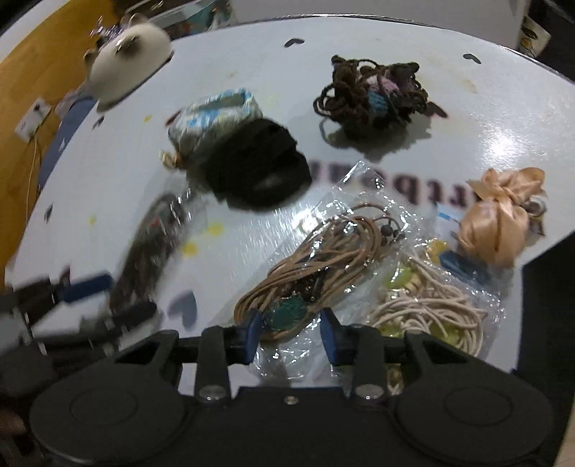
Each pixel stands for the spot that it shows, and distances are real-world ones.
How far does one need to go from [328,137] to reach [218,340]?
19.2cm

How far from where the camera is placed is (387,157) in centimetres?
19.8

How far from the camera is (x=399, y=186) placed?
187mm

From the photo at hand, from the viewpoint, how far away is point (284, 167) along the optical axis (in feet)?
0.618

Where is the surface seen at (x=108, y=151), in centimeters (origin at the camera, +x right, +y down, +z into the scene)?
(-25.5, -13.6, 28.6)

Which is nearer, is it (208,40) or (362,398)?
(362,398)

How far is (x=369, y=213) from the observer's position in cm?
18.3

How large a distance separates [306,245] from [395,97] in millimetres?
134

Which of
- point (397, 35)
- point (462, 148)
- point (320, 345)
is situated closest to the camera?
point (320, 345)

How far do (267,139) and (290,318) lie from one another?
0.125 metres

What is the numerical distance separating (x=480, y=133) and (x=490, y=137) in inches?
0.42

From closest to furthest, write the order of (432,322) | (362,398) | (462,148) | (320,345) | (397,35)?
(362,398) < (432,322) < (320,345) < (462,148) < (397,35)

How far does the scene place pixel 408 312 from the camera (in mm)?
137

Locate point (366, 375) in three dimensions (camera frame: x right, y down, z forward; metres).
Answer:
(0.019, 0.033, 0.063)

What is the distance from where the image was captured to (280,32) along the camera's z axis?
0.312 m

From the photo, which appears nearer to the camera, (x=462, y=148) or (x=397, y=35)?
(x=462, y=148)

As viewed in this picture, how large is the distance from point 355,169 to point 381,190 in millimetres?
28

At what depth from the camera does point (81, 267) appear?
22.4 cm

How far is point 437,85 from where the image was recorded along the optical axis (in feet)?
0.721

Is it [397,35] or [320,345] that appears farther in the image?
[397,35]

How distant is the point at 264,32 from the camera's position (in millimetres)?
322

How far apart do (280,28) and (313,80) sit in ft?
0.627

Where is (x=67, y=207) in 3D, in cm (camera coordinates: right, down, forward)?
(-31.5, -5.9, 27.0)
